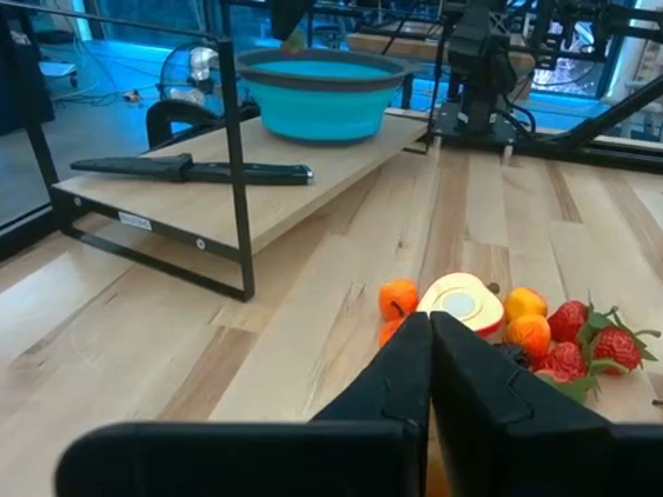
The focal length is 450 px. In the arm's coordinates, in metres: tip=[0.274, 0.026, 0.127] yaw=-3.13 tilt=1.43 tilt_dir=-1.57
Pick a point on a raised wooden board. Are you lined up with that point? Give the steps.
Raised wooden board: pixel (323, 171)
Going straight down, the gripper lands: below the image
Gap right in the image ≈ -0.075 m
Gap up in the image ≈ 0.346 m
Image right, in the arm's axes = (cos(yaw), sin(yaw)) = (cos(-3.13), sin(-3.13)) = (-1.000, -0.012)
Image up, in the arm's axes = (-sin(yaw), cos(yaw)) = (0.012, -1.000)
Move = gap right * image right + gap up * image up = -0.075 * (-1.000, -0.012) + 0.346 * (0.012, -1.000) = (0.079, -0.345) m
Target = tip + move = (0.274, 0.026) + (0.079, -0.345) = (0.353, -0.319) m
Distance to move = sqrt(0.079^2 + (-0.345)^2) = 0.354 m
Lined up (within 0.02 m)? 0.354 >= 0.02, so no
